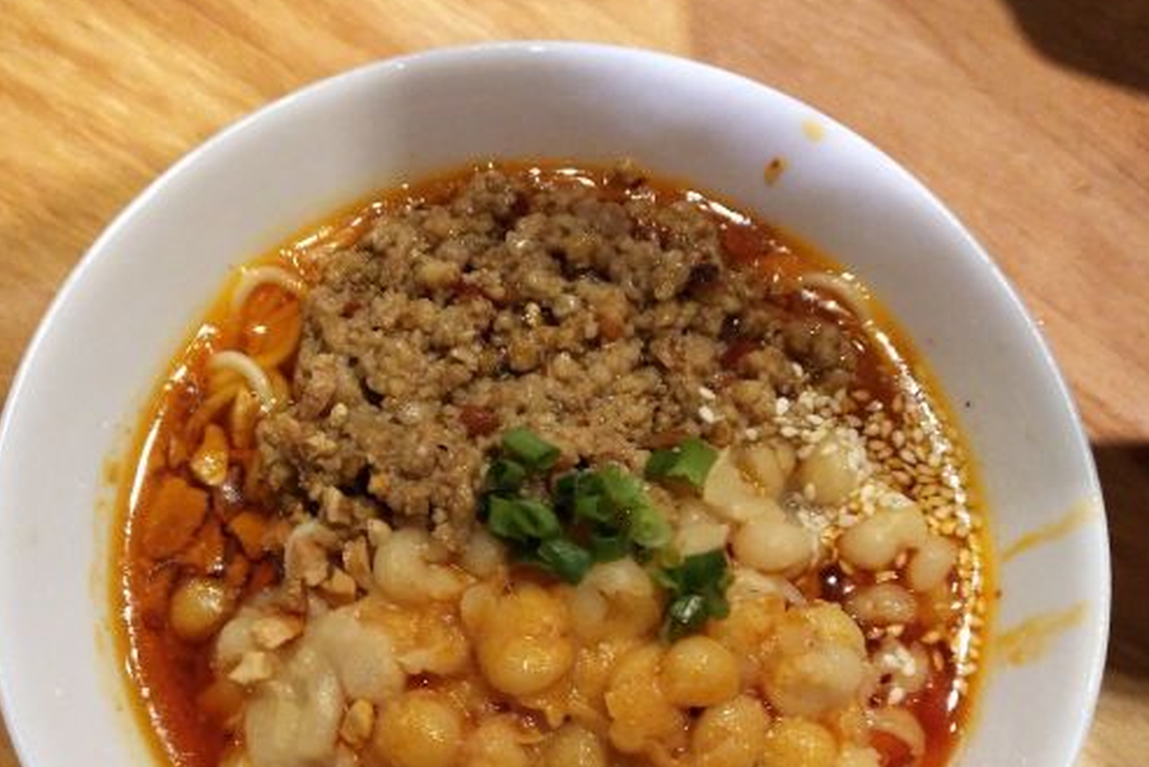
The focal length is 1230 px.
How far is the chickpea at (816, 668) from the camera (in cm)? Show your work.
Endpoints: (816, 603), (816, 718)
Real span ≈ 2.1 cm
Span in pixels = 718 - 603 = 115 px
Distance = focal length * real span / span in pixels = 1230 * 2.1 / 115 = 22.5 cm
